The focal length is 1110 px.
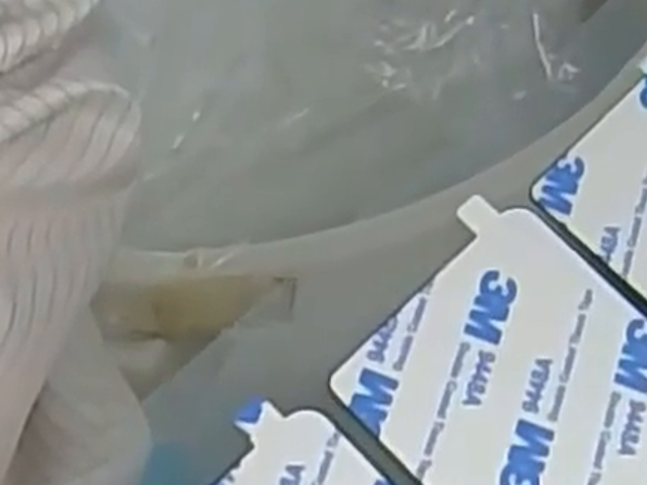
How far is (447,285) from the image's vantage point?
0.196 meters

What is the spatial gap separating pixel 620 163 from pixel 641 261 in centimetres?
2.0

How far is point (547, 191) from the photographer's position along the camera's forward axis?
0.206 meters

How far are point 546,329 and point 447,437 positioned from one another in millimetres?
26

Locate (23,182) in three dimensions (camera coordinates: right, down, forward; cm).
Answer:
(-7.3, -1.5, 28.6)

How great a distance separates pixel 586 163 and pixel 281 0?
18.80 inches

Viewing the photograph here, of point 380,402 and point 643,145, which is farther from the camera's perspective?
point 643,145

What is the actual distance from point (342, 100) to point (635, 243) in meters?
0.457

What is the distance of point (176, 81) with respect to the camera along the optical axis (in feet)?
2.174

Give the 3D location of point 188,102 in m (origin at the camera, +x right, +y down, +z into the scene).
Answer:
(-0.079, -0.083, 0.662)

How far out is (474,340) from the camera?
0.193 metres

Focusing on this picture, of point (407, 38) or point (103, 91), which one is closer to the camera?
point (103, 91)

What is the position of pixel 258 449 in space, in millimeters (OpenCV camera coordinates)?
(-10, 33, 184)

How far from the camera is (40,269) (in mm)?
293

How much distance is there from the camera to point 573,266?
0.199m

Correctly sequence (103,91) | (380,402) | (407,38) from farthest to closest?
(407,38) → (103,91) → (380,402)

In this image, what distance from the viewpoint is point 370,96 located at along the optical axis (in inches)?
25.31

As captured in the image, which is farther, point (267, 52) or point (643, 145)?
point (267, 52)

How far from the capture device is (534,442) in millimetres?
188

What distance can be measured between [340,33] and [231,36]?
0.213 feet

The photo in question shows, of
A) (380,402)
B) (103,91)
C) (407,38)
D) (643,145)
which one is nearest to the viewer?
(380,402)

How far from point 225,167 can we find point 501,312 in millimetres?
483

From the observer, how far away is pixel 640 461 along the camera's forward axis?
7.40 inches
